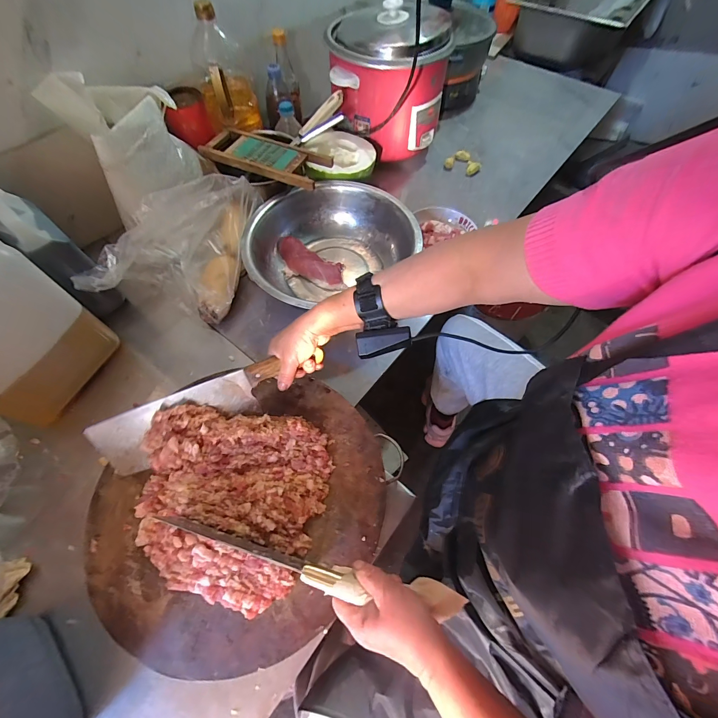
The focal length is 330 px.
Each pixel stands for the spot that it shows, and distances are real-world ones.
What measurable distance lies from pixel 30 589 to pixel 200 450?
1.030ft

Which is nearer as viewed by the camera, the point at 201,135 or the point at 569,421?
the point at 569,421

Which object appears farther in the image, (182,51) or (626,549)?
(182,51)

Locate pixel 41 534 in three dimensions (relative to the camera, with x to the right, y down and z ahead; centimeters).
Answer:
(-48.9, 27.0, 50.5)

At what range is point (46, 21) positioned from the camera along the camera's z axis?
55.5 centimetres

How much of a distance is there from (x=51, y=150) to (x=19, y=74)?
0.382 ft

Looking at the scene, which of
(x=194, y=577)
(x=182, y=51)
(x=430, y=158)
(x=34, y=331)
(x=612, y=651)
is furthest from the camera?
(x=430, y=158)

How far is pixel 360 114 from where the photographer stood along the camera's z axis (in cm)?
80.4

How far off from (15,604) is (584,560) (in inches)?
26.74

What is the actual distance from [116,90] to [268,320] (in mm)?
510

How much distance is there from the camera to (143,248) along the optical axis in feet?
2.056

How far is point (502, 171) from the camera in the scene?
0.934m

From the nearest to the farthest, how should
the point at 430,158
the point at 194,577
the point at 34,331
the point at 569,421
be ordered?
1. the point at 569,421
2. the point at 194,577
3. the point at 34,331
4. the point at 430,158

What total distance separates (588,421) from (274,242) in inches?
26.89

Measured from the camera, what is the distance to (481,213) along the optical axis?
0.910 metres

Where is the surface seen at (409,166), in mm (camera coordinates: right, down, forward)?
(141, -538, 917)

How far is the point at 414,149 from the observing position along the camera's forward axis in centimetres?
87.9

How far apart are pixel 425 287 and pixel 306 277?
40.2 cm

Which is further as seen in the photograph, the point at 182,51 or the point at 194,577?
the point at 182,51

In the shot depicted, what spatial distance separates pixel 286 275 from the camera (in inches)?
28.24

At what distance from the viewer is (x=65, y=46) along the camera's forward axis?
588mm

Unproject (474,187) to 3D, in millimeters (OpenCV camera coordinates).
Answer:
(313, -463, 888)

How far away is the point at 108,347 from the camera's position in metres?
0.603
